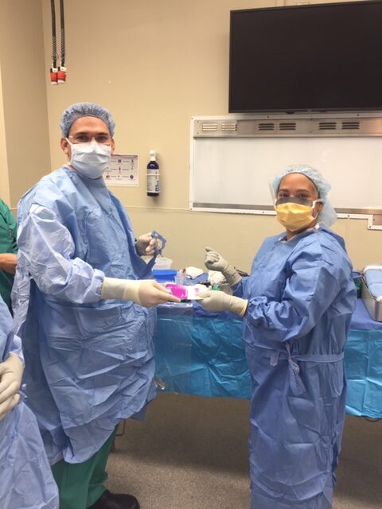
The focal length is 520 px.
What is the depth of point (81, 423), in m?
1.90
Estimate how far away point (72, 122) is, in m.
2.04
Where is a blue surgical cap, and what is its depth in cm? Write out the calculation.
Position in the image: (319, 185)
Edge pixels: (288, 166), (336, 214)
Size in the image = sqrt((336 - 288)^2 + (214 - 166)^2) = 68 px
True size: about 26.6 cm
Depth = focal length * true size / size in the image = 520 * 26.6 / 68 = 203.4 cm
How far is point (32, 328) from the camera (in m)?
1.93
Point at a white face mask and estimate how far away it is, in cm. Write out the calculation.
Position in the image: (90, 158)
Edge pixels: (72, 153), (109, 163)
Size in the image = sqrt((109 - 72)^2 + (163 - 153)^2) = 38 px
True size: about 14.9 cm
Depth = focal length * true size / size in the image = 520 * 14.9 / 38 = 203.9 cm
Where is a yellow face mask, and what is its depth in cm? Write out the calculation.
Position in the image: (294, 213)
Edge pixels: (274, 209), (316, 216)
Size in the image = sqrt((316 - 274)^2 + (216 - 209)^2) = 43 px
True size: about 16.1 cm
Depth = focal length * true size / size in the image = 520 * 16.1 / 43 = 194.7 cm
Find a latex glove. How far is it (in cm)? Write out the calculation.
Position in the image: (137, 291)
Edge pixels: (102, 286), (180, 300)
Size in the image = sqrt((180 - 102)^2 + (300 - 286)^2) = 79 px
True size: about 27.6 cm
Depth = focal length * true size / size in the image = 520 * 27.6 / 79 = 181.7 cm
